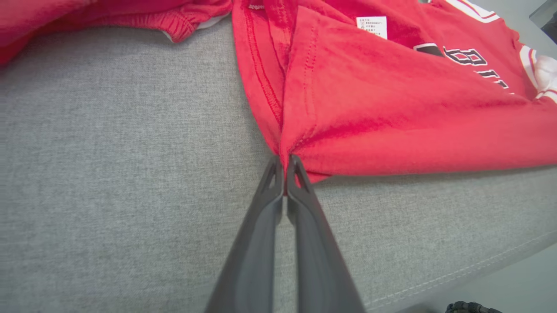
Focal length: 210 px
With the point at (320,229) set to zero depth, the point at (122,110) sits at 0.067 metres.
With the point at (88,234) set to zero depth, the point at (384,224) sits at 0.039 metres.
With the point at (77,245) set to zero depth, the point at (506,219) sits at 0.070 metres.
